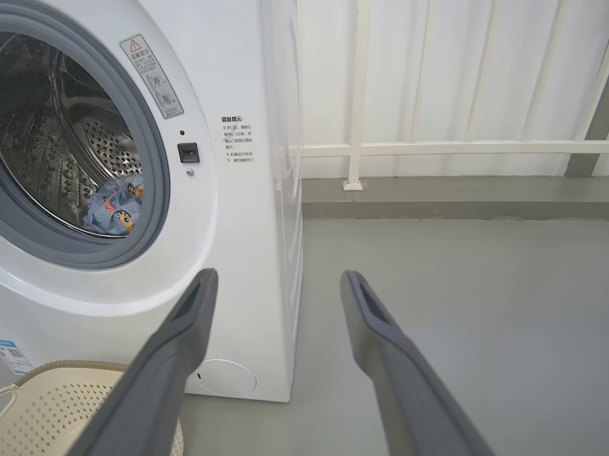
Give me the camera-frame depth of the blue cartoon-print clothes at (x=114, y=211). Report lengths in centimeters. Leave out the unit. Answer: 45.5
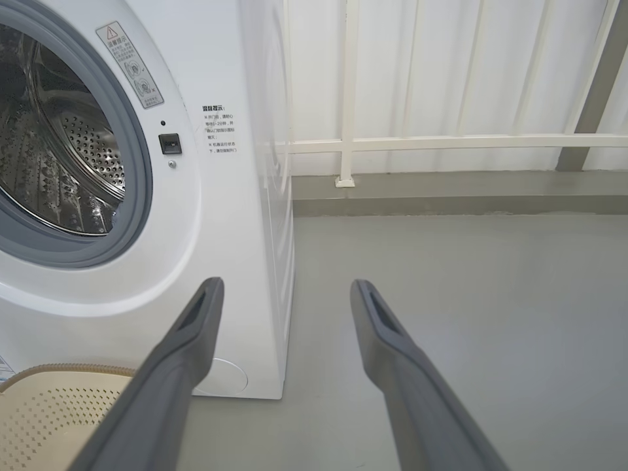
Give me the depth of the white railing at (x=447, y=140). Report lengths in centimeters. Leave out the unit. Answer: 108.1
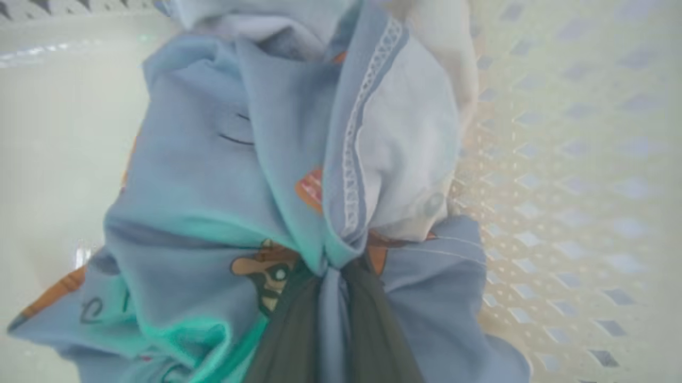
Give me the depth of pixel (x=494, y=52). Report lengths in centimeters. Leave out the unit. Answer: 16.1
